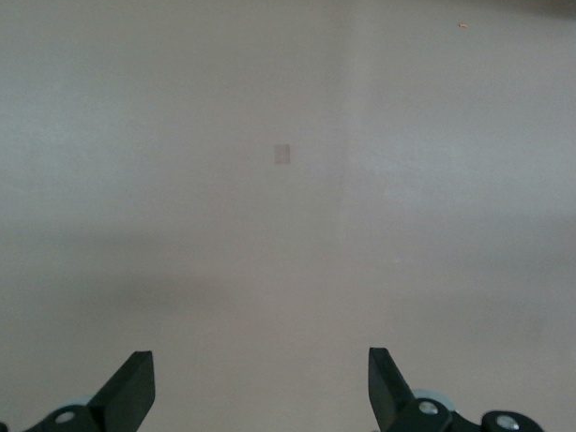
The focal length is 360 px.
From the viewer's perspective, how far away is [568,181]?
586 millimetres

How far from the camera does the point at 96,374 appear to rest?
22.08 inches

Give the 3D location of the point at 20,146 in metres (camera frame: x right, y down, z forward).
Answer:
(-0.395, -0.102, 0.530)

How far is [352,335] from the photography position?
1.909 feet

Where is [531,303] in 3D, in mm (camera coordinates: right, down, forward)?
(403, 145, 597)

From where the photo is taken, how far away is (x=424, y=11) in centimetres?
55.3

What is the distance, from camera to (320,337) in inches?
22.79

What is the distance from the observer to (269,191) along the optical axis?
0.558m

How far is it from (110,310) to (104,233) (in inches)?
4.71

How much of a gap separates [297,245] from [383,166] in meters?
0.181

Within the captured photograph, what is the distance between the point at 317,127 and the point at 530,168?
0.350m

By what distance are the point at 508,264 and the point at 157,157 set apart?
58.3 cm

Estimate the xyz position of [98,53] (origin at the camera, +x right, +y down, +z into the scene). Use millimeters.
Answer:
(-278, -237, 528)

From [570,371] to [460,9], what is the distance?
619 mm

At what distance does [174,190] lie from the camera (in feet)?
1.800

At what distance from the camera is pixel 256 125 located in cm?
54.9

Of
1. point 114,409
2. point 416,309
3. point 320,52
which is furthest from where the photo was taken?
point 416,309

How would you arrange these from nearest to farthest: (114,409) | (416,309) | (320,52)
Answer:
(114,409) → (320,52) → (416,309)

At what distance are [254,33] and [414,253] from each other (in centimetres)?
41.7

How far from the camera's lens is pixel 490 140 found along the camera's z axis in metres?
0.573

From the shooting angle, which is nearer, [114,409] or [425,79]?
[114,409]

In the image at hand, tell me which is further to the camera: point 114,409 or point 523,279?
point 523,279

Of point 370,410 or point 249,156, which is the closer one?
point 249,156
